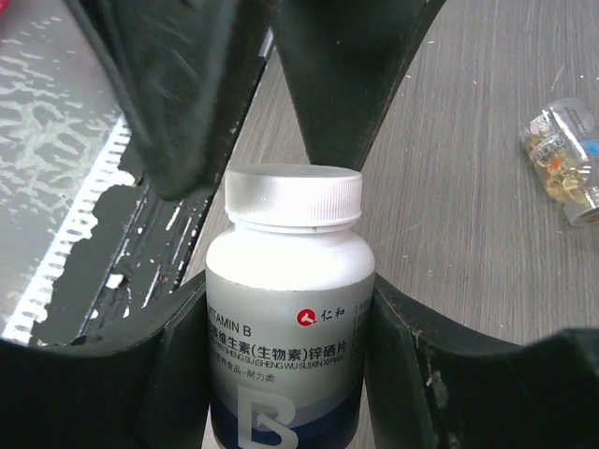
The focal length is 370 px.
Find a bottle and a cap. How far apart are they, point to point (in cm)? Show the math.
Bottle: pixel (290, 271), depth: about 9.1 cm
Cap: pixel (290, 195), depth: about 9.2 cm
Gap across the image: about 1.9 cm
Depth gap = 9.2 - 9.1 = 0.1 cm
Distance = sqrt(gap across the image^2 + depth gap^2) = sqrt(1.9^2 + 0.1^2) = 1.9 cm
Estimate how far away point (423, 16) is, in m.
0.113
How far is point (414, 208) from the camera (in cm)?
31.5
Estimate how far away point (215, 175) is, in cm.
7.1
